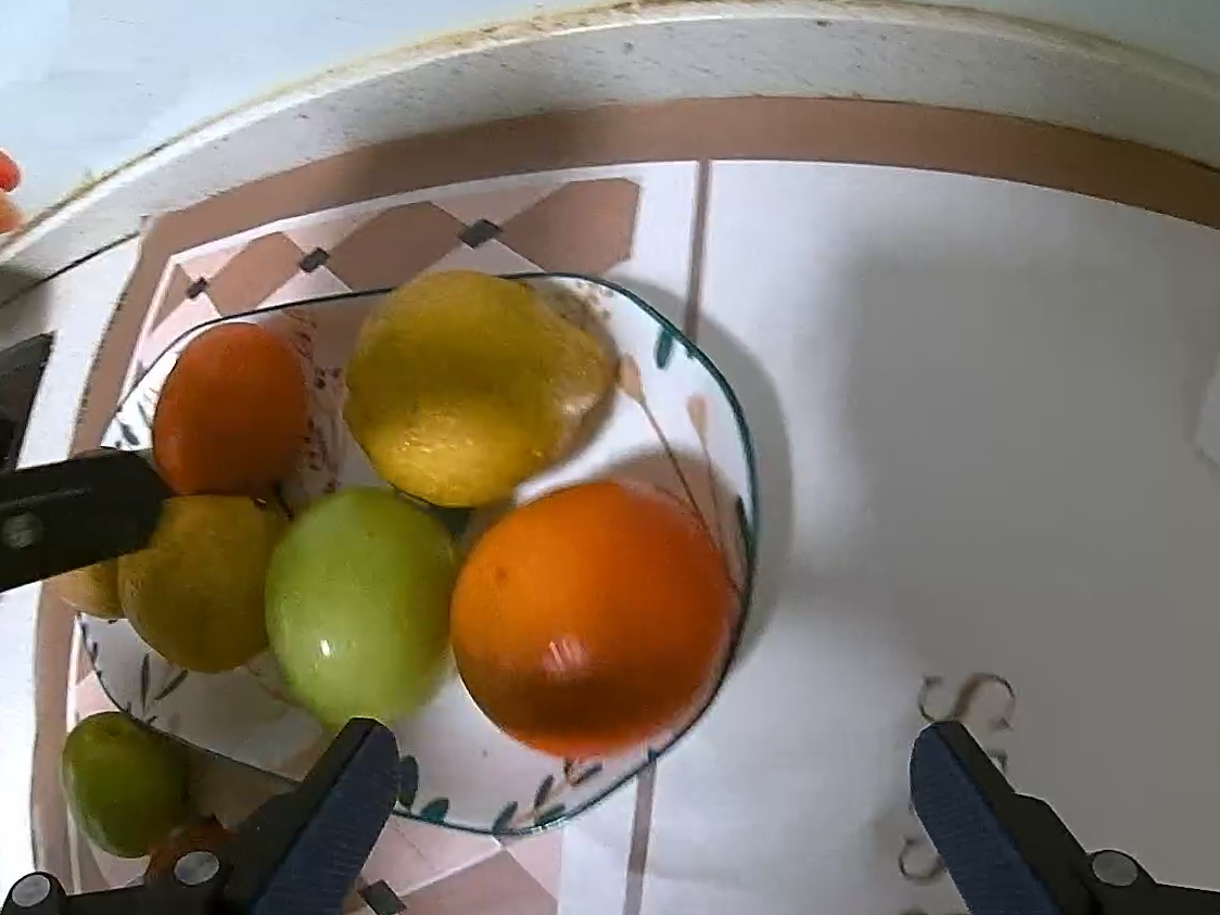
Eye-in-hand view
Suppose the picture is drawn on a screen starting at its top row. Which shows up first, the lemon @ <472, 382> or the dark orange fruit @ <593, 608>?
The lemon
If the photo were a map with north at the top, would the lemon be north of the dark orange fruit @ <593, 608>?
Yes
